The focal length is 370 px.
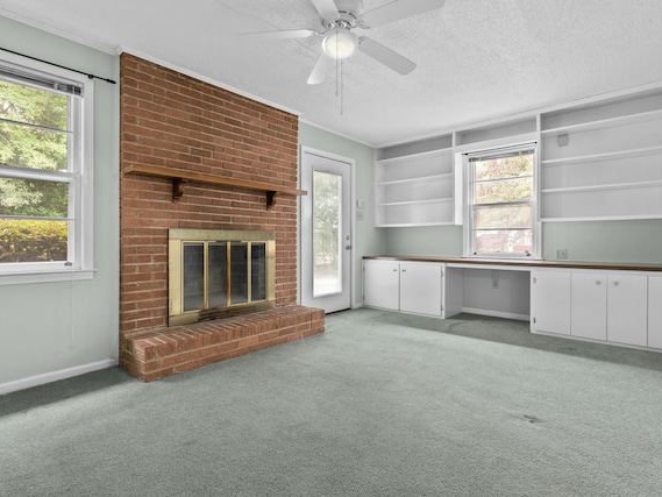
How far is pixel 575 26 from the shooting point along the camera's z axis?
8.49 ft

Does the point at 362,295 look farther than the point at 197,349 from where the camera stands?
Yes

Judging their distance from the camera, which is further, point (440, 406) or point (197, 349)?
point (197, 349)

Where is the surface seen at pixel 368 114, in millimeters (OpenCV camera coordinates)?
(457, -1633, 4466)

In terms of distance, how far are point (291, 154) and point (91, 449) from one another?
3.46 m

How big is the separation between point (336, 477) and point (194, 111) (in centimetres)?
321

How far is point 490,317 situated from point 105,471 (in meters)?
4.55

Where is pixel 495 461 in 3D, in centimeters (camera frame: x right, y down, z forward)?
(75, 98, 168)

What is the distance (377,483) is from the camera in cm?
153

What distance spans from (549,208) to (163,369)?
14.5 ft

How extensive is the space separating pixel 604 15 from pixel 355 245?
369cm

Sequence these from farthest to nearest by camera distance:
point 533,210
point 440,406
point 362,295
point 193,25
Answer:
point 362,295 → point 533,210 → point 193,25 → point 440,406

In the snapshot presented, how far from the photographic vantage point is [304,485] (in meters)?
1.52

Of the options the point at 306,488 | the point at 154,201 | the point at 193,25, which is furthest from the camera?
the point at 154,201

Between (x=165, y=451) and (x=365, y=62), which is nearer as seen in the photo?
(x=165, y=451)

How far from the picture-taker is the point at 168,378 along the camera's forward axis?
106 inches

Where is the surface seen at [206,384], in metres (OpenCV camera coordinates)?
(-0.88, 0.96, 2.59)

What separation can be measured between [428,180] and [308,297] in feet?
8.20

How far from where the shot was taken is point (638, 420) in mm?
2067

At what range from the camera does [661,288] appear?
331 cm

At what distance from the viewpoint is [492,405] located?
7.40ft

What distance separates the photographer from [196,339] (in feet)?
9.59

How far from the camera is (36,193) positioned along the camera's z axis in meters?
2.66
